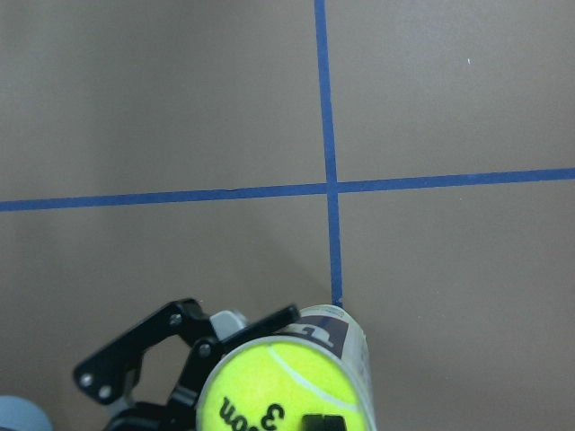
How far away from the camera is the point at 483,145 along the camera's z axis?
1.231ft

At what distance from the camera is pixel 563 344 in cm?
35.9

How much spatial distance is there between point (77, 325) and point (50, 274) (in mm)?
57

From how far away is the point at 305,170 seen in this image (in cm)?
38.9

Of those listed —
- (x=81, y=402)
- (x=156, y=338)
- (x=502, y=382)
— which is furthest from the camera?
(x=81, y=402)

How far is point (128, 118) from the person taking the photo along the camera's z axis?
408 mm

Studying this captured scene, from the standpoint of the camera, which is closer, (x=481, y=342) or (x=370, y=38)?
(x=481, y=342)

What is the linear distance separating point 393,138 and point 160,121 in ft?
0.737

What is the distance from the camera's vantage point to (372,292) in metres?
0.377

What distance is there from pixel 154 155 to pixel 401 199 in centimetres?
23.8

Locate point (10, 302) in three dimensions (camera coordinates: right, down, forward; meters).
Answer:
(-0.276, 0.088, 0.410)

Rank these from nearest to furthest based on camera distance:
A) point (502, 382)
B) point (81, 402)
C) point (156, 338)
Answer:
point (156, 338) → point (502, 382) → point (81, 402)

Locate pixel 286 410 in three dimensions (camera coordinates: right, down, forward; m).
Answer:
(-0.001, 0.078, 0.164)

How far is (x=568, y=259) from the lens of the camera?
0.363 m

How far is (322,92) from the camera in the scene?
39.2cm

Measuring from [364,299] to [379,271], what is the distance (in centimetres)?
2.9

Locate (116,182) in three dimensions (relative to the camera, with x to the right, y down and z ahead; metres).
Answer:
(-0.168, -0.031, 0.406)

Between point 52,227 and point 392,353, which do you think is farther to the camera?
point 52,227

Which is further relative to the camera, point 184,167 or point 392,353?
point 184,167

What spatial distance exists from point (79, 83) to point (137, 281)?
0.206m

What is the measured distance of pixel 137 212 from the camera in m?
0.402

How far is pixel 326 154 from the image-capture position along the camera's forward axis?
0.388 m

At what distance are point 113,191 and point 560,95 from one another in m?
0.425
